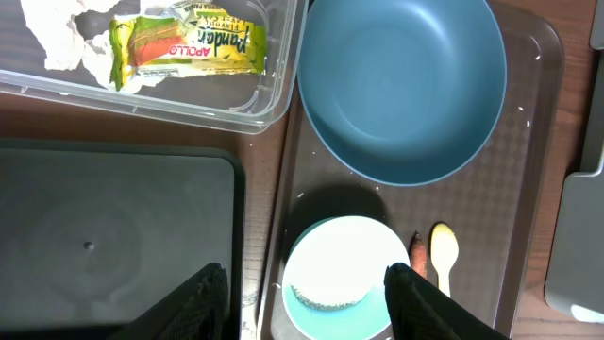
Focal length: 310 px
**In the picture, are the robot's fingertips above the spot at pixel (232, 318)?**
yes

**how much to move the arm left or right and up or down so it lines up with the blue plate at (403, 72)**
right by 4.0 inches / up by 1.0 inches

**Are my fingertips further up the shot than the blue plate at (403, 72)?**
no

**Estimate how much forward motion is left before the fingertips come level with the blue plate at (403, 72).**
10.2 inches

